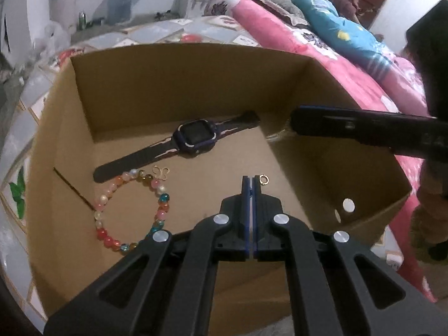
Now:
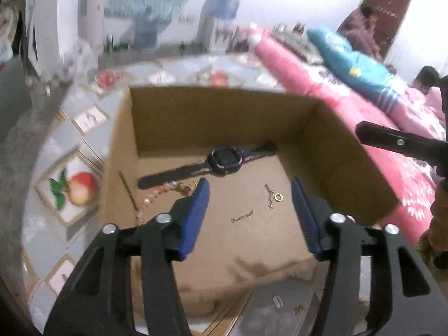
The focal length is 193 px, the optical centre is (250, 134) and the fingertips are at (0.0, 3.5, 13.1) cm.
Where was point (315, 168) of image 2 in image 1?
[306, 143]
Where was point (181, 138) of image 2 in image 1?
[142, 112]
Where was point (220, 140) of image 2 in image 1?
[191, 112]
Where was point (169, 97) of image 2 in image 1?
[122, 62]
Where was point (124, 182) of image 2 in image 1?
[62, 177]
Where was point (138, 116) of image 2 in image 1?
[86, 91]
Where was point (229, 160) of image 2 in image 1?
[201, 136]
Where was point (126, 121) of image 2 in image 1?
[69, 99]
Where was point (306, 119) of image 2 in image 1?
[293, 83]
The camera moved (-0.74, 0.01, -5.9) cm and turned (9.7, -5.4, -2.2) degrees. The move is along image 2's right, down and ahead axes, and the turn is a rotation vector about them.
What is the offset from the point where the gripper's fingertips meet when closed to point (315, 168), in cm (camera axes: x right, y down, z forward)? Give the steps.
Match in image 1: (306, 143)
Lens distortion: too large to triangulate
Estimated depth ~ 31.6 cm
Right of the camera ~ 11.1 cm
Down from the camera ~ 5.9 cm
Offset = (right, down, depth) - fingertips = (11.1, 5.9, 31.6) - (0.0, 3.5, 13.1) = (11.1, 2.4, 18.5) cm
Between the fingers? no
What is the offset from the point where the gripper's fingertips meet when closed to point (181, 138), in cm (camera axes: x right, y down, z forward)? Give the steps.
Match in image 1: (142, 112)
Lens distortion: too large to triangulate
Estimated depth ~ 27.6 cm
Right of the camera ~ -10.3 cm
Down from the camera ~ 0.5 cm
Offset = (right, down, depth) - fingertips = (-10.3, 0.5, 27.6) - (0.0, 3.5, 13.1) = (-10.3, -3.0, 14.5) cm
Between the fingers? no
